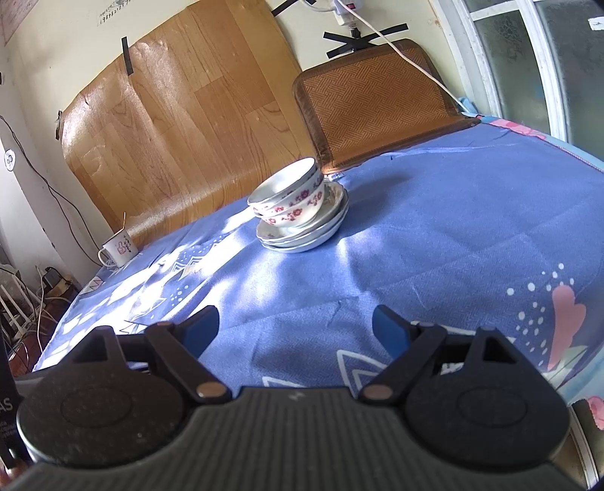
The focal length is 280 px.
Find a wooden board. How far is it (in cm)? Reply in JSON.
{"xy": [164, 144], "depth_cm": 68.5}
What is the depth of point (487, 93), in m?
0.54
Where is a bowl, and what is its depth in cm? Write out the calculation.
Pixel: (296, 215)
Opposite edges: (273, 225), (324, 195)
Apparent span = √((324 − 273)² + (225 − 195)²) = 59 px
Physical span ≈ 6.4 cm
Depth = focal length × physical span ÷ apparent span = 280 × 6.4 ÷ 59 = 30.4 cm
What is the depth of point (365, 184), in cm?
39.2
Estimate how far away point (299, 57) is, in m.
0.58
